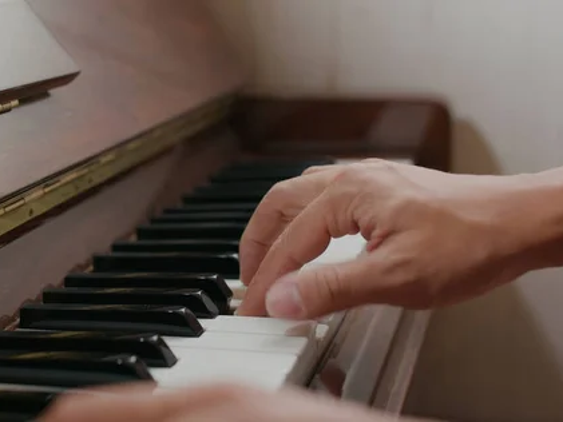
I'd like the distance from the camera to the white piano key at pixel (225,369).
57.8 cm.
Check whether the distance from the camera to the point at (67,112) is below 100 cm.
Yep.
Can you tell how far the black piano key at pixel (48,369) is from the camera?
58.0 cm.
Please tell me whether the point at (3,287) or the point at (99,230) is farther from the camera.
The point at (99,230).
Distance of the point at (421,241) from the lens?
59.3 cm.
